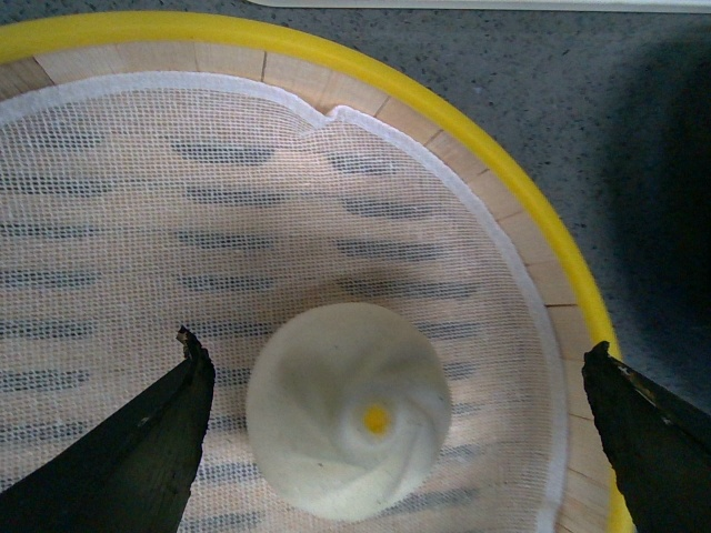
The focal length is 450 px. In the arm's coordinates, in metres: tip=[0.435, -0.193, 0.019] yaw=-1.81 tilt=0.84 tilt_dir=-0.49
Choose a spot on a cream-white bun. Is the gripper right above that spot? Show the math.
Cream-white bun: at (346, 411)
Going straight down, the gripper lands at: (388, 367)
Offset right in the picture ≈ -0.011 m
Offset up in the picture ≈ -0.011 m
Picture right, in the arm's axes = (cos(yaw), sin(yaw)) = (cos(-1.81), sin(-1.81)) = (-0.237, -0.972)
Picture up, in the arm's axes = (-sin(yaw), cos(yaw)) = (0.972, -0.237)
Move = offset right × picture right + offset up × picture up = -0.011 × (-0.237, -0.972) + (-0.011) × (0.972, -0.237) = (-0.008, 0.013) m
New position = tip + move = (0.435, -0.193) + (-0.008, 0.013) = (0.427, -0.180) m
Length of the move = √((-0.008)² + 0.013²) = 0.015 m
Lined up (within 0.02 m)? 0.015 < 0.02, so yes
